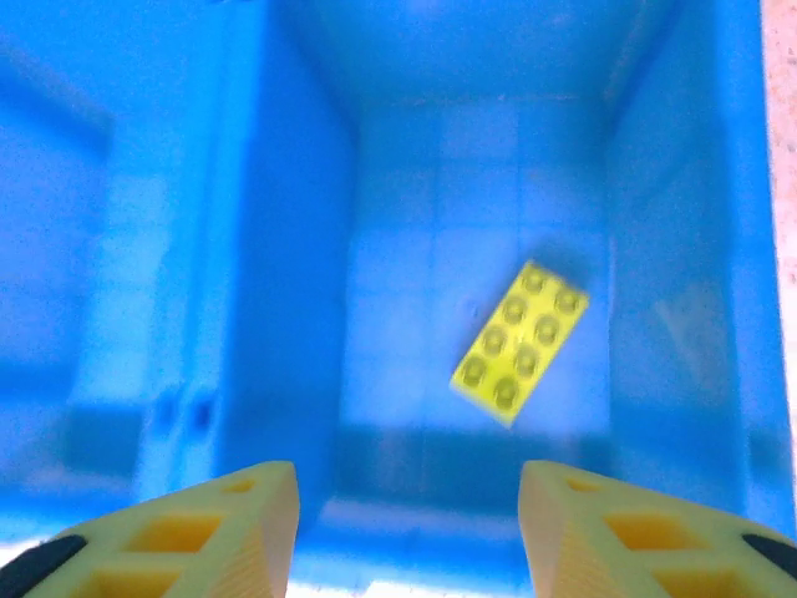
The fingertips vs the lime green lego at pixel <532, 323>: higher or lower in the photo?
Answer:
Lower.
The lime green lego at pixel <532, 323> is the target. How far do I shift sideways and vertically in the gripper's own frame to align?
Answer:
Right: 5.5 centimeters and down: 2.8 centimeters.
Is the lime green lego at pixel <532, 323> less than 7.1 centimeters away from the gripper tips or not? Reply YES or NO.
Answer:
NO.
